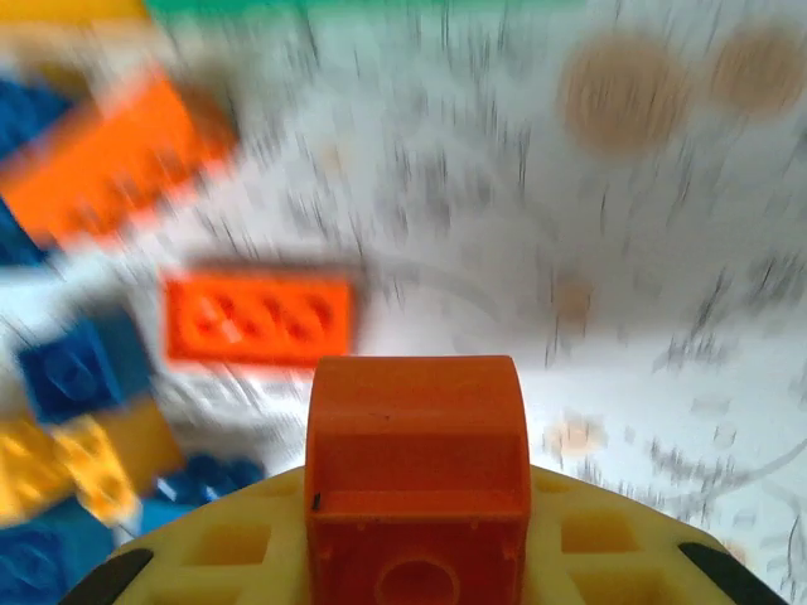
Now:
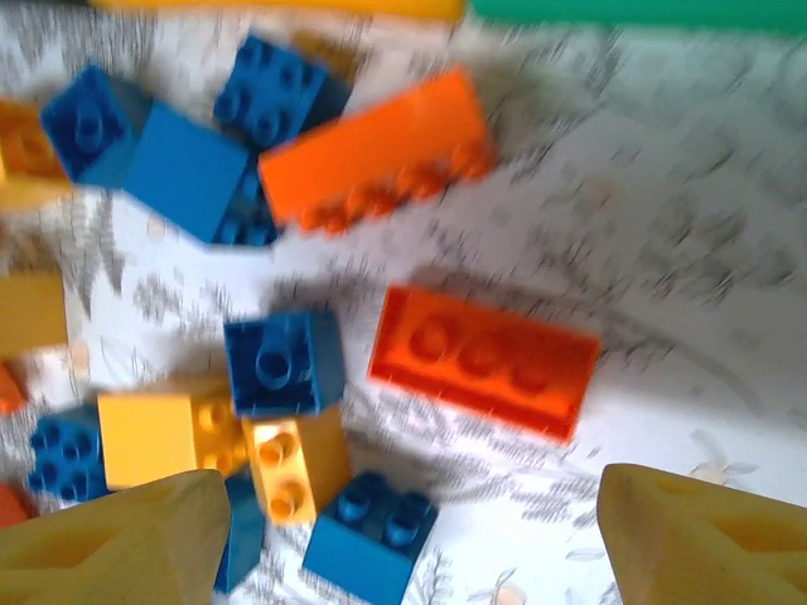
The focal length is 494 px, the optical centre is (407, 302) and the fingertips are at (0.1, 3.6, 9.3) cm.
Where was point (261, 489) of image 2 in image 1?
[81, 493]
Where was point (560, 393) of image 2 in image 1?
[332, 339]
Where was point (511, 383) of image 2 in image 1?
[291, 339]
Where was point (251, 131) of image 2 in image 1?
out of view
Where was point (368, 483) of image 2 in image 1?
[197, 463]
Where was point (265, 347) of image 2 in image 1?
[60, 361]
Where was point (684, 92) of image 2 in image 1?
[374, 54]
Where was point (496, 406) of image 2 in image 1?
[283, 361]
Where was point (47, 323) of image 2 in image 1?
out of view
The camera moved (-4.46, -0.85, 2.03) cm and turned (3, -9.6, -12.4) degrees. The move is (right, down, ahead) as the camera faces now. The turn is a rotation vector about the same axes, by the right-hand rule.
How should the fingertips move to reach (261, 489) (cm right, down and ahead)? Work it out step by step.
Same point in image 1: (81, 493)
Lens distortion: small
Without the rotation = (81, 493) rotated by (-3, 9.6, 12.4) degrees = (152, 443)
Parallax in x = 152 - 261 = -109 px
Pixels from centre = 152 - 407 = -255 px
Depth = (focal length × move right - pixels from centre × move ahead) / parallax = (494 × (-4.46) - (-255) × 2.03) / (-109) = (-2203.24 - (-517.65)) / (-109) = -1685.59 / (-109) = 15.5 cm
Right of the camera = (x - centre x) × depth / focal length = (261 - 407) × 15.5 / 494 = -4.6 cm
Down from the camera = (y - centre y) × depth / focal length = (489 - 302) × 15.5 / 494 = 5.9 cm
From the fingertips = (right, down, depth) - fingertips = (-4.6, 5.9, 15.5) - (0.1, 3.6, 9.3) = (-4.7, 2.3, 6.2) cm
If I closed now, would that point be between the fingertips? no
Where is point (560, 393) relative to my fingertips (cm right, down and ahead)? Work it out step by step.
Same point in image 1: (332, 339)
Lens distortion: small
Without the rotation = (332, 339) rotated by (-3, 9.6, 12.4) degrees = (406, 356)
Parallax in x = 406 - 560 = -154 px
Pixels from centre = 406 - 407 = -1 px
Depth = (focal length × move right - pixels from centre × move ahead) / parallax = (494 × (-4.46) - (-1) × 2.03) / (-154) = (-2203.24 - (-2.03)) / (-154) = -2201.21 / (-154) = 14.3 cm
Right of the camera = (x - centre x) × depth / focal length = (560 - 407) × 14.3 / 494 = 4.4 cm
Down from the camera = (y - centre y) × depth / focal length = (393 - 302) × 14.3 / 494 = 2.6 cm
From the fingertips = (right, down, depth) - fingertips = (4.4, 2.6, 14.3) - (0.1, 3.6, 9.3) = (4.3, -1.0, 5.0) cm
If I closed now, would that point be between the fingertips? no
